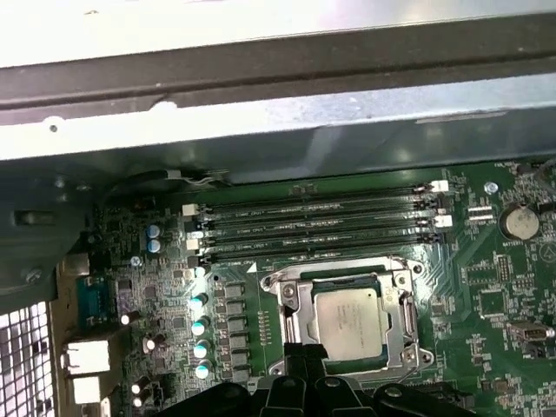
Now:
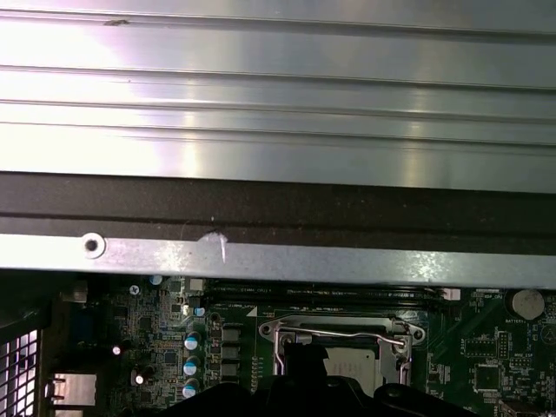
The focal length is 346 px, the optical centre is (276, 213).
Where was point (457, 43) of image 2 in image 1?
out of view
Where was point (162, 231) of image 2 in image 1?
[115, 107]
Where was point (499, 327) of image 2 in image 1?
[497, 252]
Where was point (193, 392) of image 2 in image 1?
[204, 352]
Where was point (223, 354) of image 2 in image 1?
[229, 311]
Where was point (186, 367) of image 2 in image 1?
[194, 328]
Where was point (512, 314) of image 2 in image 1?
[509, 237]
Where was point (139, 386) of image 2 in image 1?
[152, 353]
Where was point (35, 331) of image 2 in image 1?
[43, 302]
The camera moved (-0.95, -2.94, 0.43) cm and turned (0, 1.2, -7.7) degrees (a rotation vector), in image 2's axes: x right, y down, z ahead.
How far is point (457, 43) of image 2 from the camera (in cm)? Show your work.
In image 1: out of view, so can't triangulate
Depth ≈ 24.2 cm
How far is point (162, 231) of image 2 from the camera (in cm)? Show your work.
In image 1: (115, 107)
Lens distortion: small
With the camera's turn undone = (115, 107) rotated by (0, -1.2, 7.7) degrees = (122, 85)
Shift in y = 85 − 231 = -146 px
Pixels from centre = 85 − 213 = -128 px
Depth = (focal length × move down − pixels from centre × move ahead) / shift = (346 × (-2.94) − (-128) × 0.43) / (-146) = (-1017.24 − (-55.04)) / (-146) = -962.2 / (-146) = 6.6 cm
